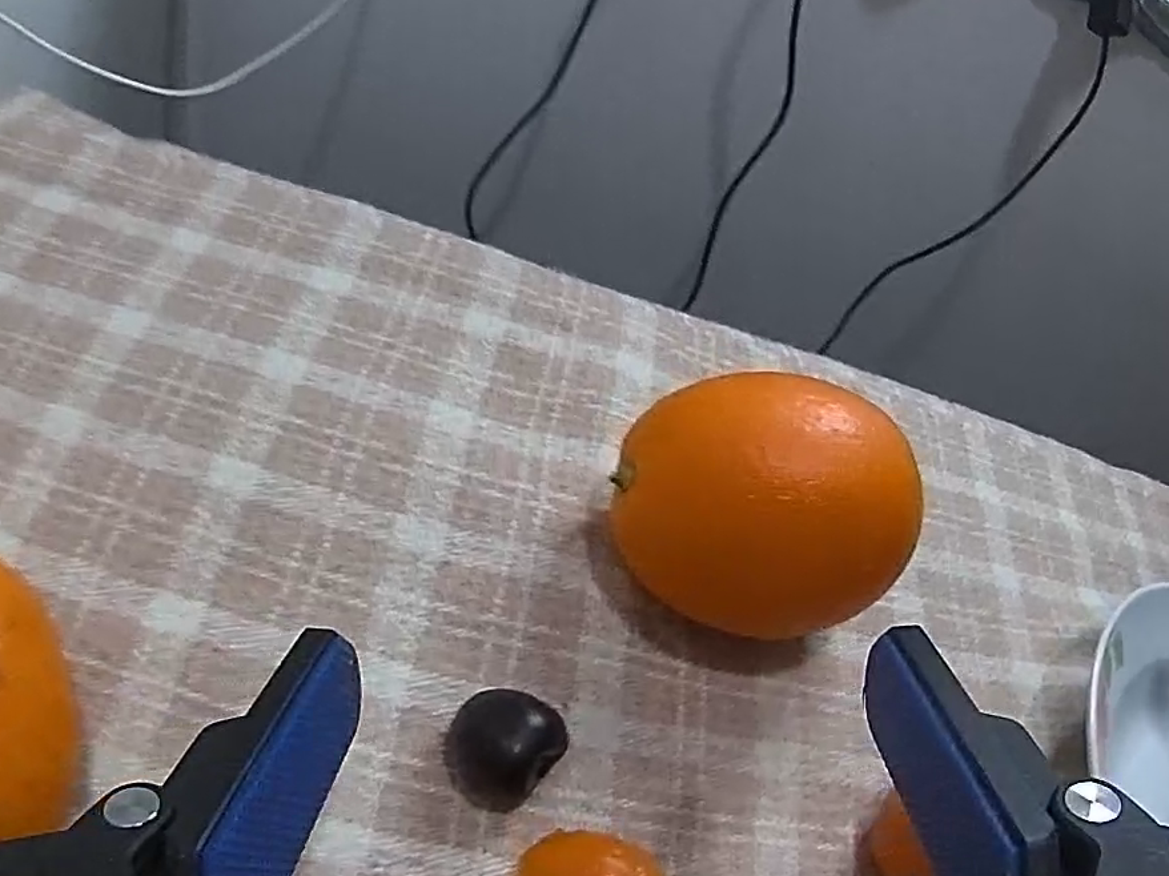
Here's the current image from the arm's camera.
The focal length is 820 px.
Say the large orange at 768,494 is blown rightward. Does it drift toward the middle or the edge of the image? Return JSON.
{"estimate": "the edge"}
Viewing this photo on a small screen that starts at the top and scrolls down, which of the dark fruit at 502,735 or the large orange at 768,494 comes into view first? Return JSON.
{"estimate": "the large orange"}
Reading the image from left to right, which do you come to first, the dark fruit at 502,735 or the large orange at 768,494? Return JSON.
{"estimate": "the dark fruit"}
Scanning the photo bottom row first and moving up, which gets encountered earlier, the large orange at 768,494 or the dark fruit at 502,735? Return JSON.
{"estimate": "the dark fruit"}
